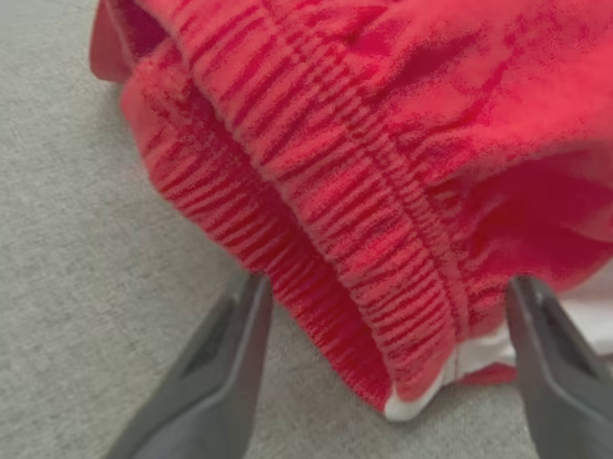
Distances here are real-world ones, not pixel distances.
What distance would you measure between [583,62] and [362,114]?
46 mm

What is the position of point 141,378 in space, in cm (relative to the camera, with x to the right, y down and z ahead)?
(-3.8, 3.5, 15.0)

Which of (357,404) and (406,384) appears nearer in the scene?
(406,384)

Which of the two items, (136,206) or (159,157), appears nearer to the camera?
(159,157)

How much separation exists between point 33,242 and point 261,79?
0.11 meters

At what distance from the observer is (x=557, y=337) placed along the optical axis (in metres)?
0.08

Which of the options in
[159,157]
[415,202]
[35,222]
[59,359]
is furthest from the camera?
[35,222]

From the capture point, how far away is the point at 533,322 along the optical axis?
87 mm

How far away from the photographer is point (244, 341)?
8.8 centimetres

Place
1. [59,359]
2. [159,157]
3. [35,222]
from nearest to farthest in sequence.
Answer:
[159,157] → [59,359] → [35,222]

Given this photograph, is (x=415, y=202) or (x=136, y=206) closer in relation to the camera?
(x=415, y=202)

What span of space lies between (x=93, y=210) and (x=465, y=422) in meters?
0.12

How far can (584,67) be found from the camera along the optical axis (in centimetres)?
10.9

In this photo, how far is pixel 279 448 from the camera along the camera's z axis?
13.7cm

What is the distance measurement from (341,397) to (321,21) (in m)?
0.09

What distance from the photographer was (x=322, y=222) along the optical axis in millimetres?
103

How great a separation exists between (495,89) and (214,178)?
57 mm

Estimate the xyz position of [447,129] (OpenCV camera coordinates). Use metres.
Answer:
(0.024, -0.017, 0.104)

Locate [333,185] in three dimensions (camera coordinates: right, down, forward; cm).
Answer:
(0.5, -0.7, 10.1)

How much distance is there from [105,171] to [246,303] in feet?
0.41

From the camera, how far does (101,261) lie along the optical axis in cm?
17.7

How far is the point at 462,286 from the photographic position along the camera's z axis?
11.3cm

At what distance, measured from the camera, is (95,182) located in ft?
0.66
